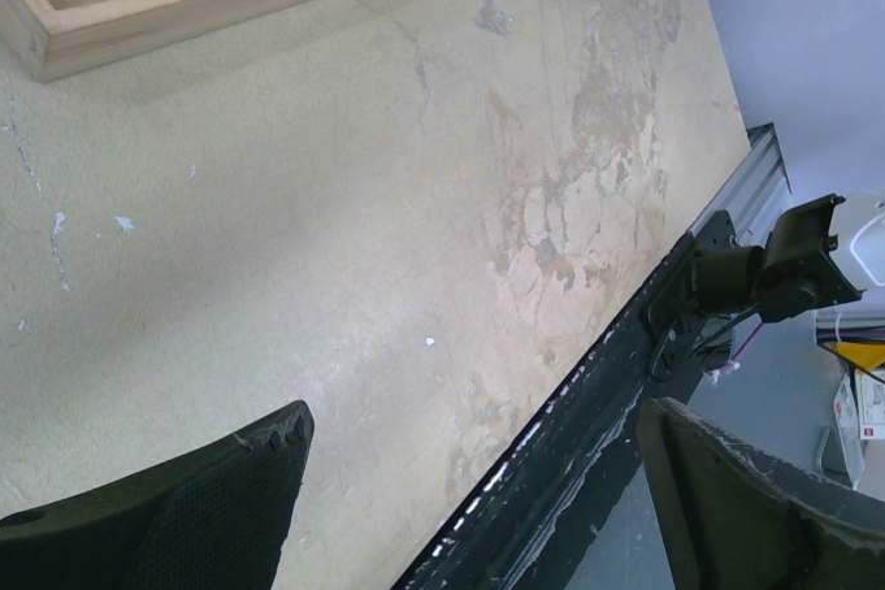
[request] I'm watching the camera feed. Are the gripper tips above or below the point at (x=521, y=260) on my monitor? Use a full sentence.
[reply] In the image, the gripper tips are below the point at (x=521, y=260).
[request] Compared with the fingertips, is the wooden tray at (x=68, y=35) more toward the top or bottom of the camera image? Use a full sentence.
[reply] The wooden tray at (x=68, y=35) is nearer the top of the camera image than the fingertips.
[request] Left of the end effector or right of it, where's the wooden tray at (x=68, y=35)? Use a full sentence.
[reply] To grasp the wooden tray, the jaws have to slide left.
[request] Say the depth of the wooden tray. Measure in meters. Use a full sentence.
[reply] Looking through the camera, the wooden tray is about 0.183 meters away.
